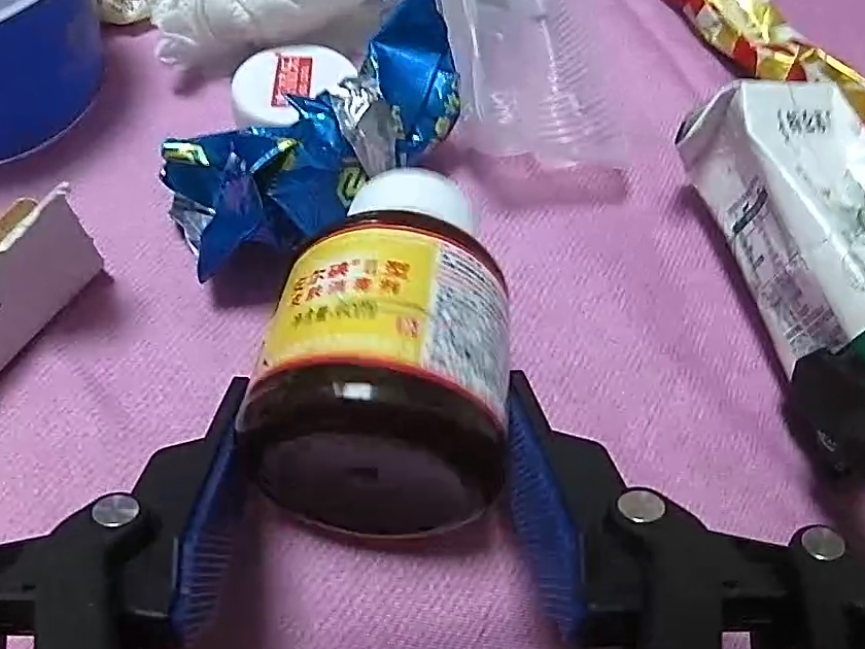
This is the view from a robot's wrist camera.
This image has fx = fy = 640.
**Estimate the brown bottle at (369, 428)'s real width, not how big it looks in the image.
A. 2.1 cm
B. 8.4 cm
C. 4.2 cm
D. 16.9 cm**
C

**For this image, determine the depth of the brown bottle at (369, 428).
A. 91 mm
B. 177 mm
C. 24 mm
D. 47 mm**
A

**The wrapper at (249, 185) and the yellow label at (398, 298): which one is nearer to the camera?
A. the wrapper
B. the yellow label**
B

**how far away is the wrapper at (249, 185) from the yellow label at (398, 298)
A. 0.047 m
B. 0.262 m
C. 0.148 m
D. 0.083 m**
A

